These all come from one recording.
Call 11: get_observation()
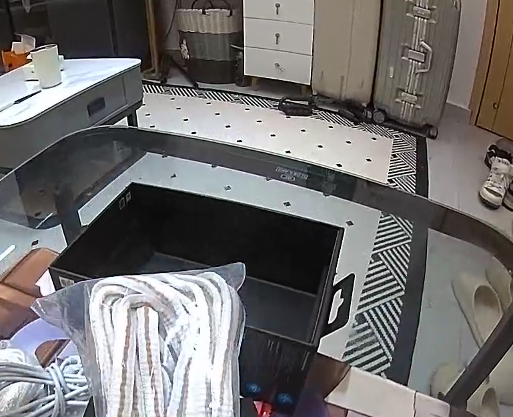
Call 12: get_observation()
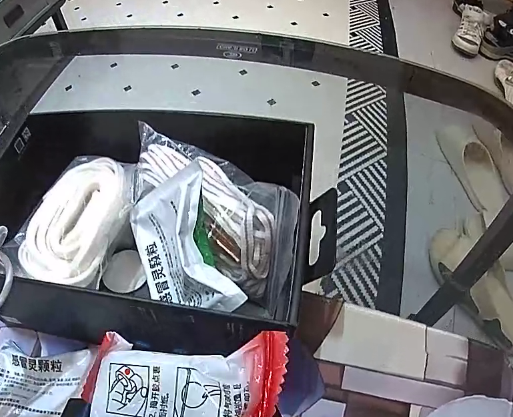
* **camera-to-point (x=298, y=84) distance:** 1.072 m
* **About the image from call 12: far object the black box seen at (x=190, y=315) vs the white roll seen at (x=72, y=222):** the white roll
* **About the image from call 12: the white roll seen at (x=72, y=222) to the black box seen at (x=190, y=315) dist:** 0.103 m
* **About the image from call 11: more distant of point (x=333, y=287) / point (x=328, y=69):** point (x=328, y=69)
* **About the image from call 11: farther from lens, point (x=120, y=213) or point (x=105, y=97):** point (x=105, y=97)
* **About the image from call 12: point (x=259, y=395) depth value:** 0.095 m
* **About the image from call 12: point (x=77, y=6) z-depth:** 1.486 m
